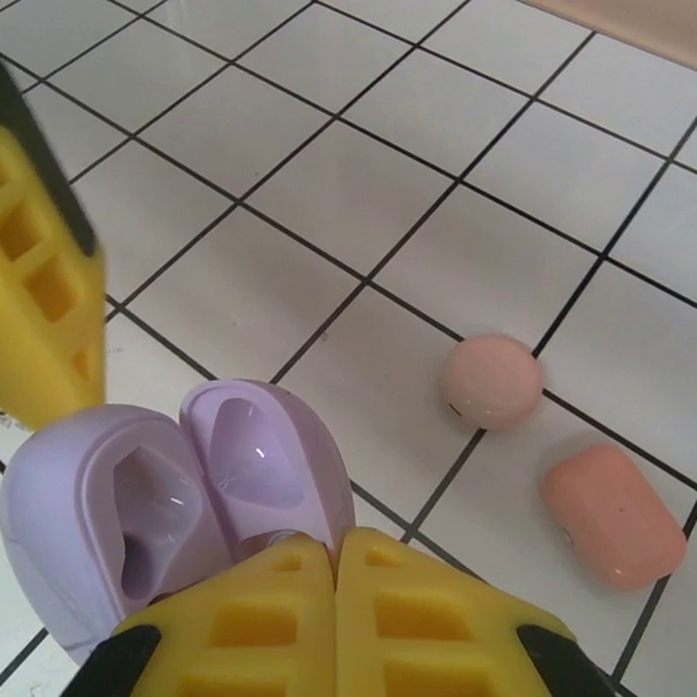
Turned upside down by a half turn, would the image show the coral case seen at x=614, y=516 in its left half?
yes
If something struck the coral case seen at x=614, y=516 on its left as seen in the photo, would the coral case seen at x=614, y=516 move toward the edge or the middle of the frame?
the edge
